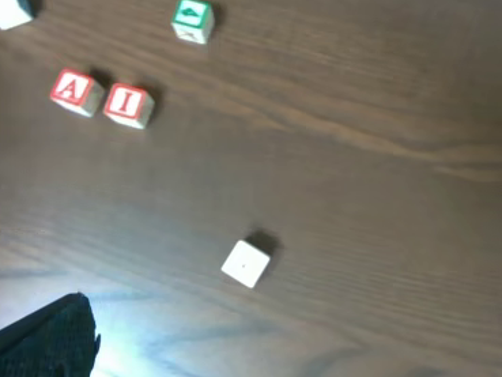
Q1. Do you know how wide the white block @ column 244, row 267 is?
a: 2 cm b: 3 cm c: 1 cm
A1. b

